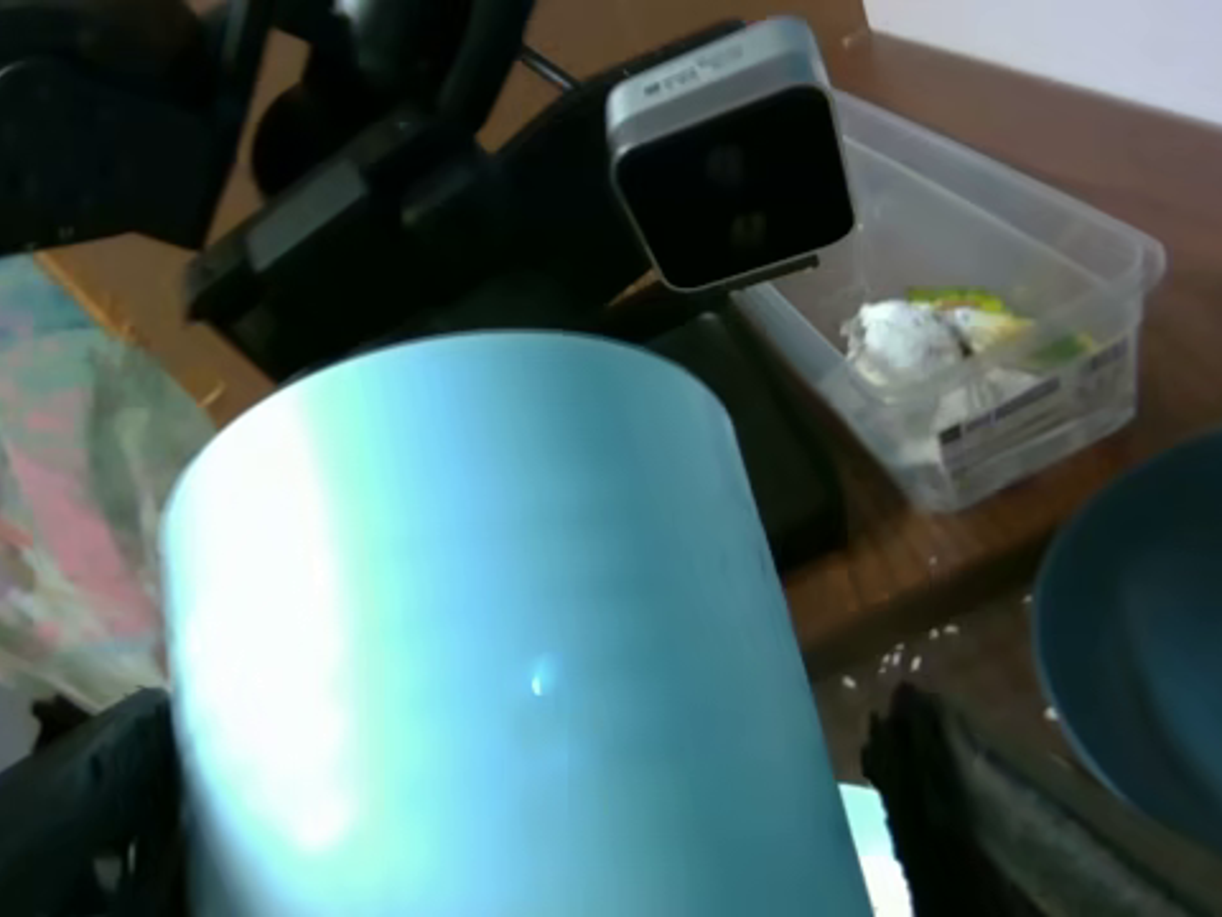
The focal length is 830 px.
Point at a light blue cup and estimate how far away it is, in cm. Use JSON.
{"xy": [502, 729], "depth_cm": 7.0}
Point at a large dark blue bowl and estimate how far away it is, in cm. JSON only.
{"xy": [1187, 589], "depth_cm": 33.2}
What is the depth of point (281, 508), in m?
0.08
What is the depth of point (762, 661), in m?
0.08
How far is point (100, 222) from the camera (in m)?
0.21
